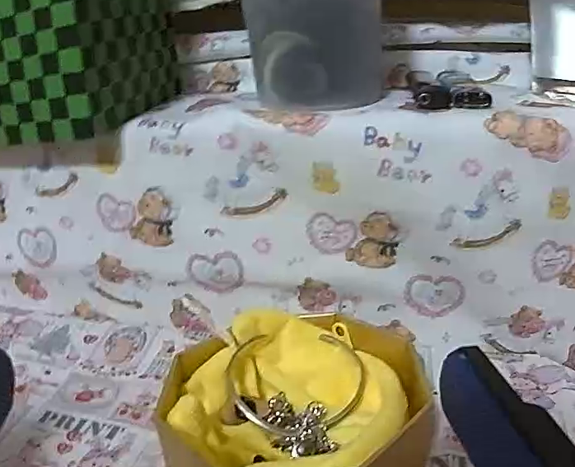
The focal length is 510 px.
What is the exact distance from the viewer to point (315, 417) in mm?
228

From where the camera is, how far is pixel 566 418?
0.752ft

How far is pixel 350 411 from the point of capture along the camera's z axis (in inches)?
9.08

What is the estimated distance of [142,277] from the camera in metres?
0.315

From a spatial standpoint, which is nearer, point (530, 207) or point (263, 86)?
point (530, 207)

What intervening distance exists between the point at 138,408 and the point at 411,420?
14.8 centimetres

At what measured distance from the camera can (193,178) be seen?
0.283 meters

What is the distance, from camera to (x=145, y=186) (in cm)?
28.9

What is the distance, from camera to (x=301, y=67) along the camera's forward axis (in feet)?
0.882

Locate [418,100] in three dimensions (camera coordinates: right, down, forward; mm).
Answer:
(73, -72, 265)

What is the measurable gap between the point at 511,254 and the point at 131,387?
22.7 cm

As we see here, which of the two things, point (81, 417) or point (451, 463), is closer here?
point (451, 463)

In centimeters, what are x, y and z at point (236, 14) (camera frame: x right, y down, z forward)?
(-3.7, -17.1, 36.8)

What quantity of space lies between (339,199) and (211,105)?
0.319 feet

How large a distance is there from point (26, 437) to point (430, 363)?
230 millimetres

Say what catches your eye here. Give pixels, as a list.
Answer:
- thin bangle [298, 389]

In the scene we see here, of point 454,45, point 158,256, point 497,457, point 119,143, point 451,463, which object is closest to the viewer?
point 497,457

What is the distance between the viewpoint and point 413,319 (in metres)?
0.298
